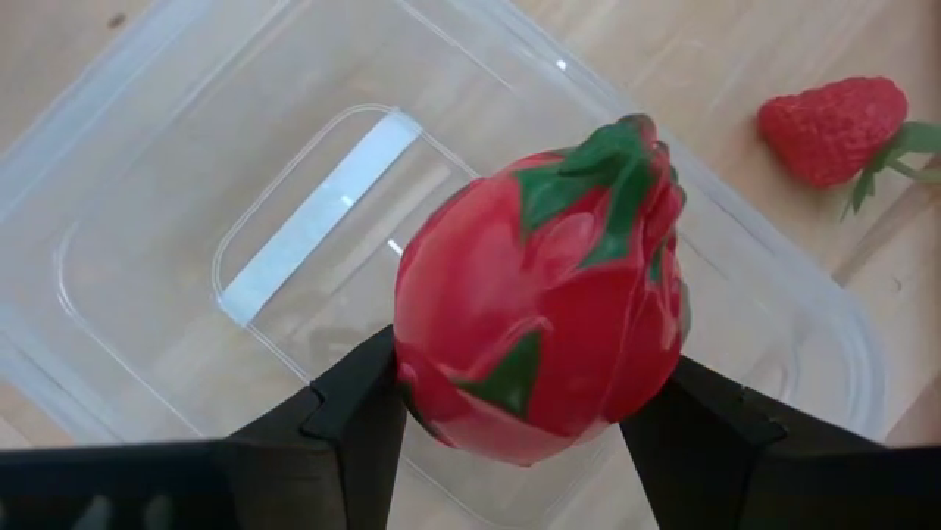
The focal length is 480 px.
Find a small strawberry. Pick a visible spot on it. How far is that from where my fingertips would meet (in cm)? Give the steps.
Where the fingertips would meet: at (518, 351), depth ~ 11.0 cm
Small strawberry: at (838, 133), depth ~ 13.5 cm
Forward = object depth - fingertip depth = 13.5 - 11.0 = 2.5 cm
Right of the fingertips ~ 9.5 cm
Down from the fingertips ~ -5.8 cm
Distance = sqrt(forward**2 + right**2 + down**2) = sqrt(2.5**2 + 9.5**2 + (-5.8)**2) = 11.4 cm
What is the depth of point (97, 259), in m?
0.142
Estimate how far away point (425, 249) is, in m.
0.075
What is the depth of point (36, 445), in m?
0.138
